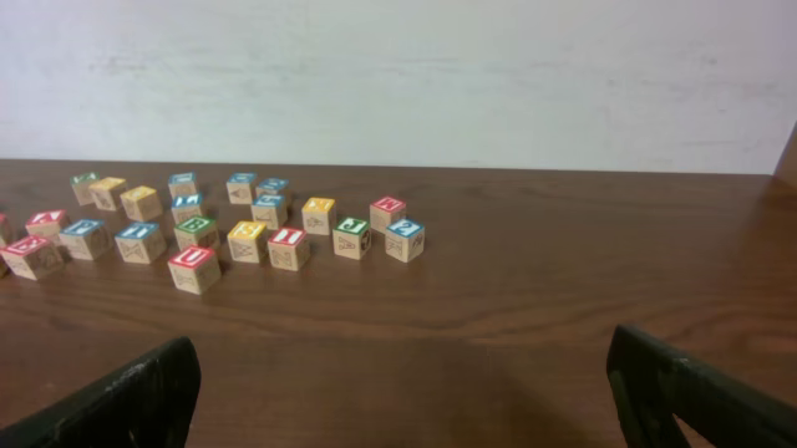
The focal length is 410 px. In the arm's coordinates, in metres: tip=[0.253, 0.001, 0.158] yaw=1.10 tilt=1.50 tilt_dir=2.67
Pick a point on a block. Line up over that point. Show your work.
Block: pixel (194, 268)
Where the gripper would land: below the image
Error right in the image ≈ -0.176 m
Error up in the image ≈ 0.223 m
Image right, in the arm's axes = (cos(yaw), sin(yaw)) = (cos(1.10), sin(1.10)) = (0.454, 0.891)
Image up, in the arm's axes = (-sin(yaw), cos(yaw)) = (-0.891, 0.454)
Move = error right × image right + error up × image up = -0.176 × (0.454, 0.891) + 0.223 × (-0.891, 0.454) = (-0.279, -0.056) m
New position = tip + move = (0.253, 0.001) + (-0.279, -0.056) = (-0.026, -0.055) m
Distance to move = √((-0.279)² + (-0.056)²) = 0.285 m
Already lined up (within 0.02 m)? 0.285 ≥ 0.02, so no
